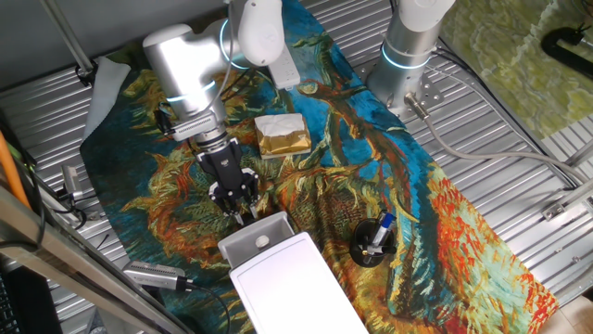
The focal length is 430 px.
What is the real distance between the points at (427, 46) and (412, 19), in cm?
10.2
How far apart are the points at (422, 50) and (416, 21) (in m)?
0.095
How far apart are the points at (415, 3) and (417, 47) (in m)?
0.131
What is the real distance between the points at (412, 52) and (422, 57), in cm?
3.5
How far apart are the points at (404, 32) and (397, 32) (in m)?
0.018
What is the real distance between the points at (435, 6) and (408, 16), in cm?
6.7
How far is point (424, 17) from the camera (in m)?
0.931
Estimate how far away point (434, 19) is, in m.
0.936
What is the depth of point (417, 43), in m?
1.004
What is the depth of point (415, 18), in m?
0.942
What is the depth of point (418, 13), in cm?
92.7
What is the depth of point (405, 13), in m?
0.944
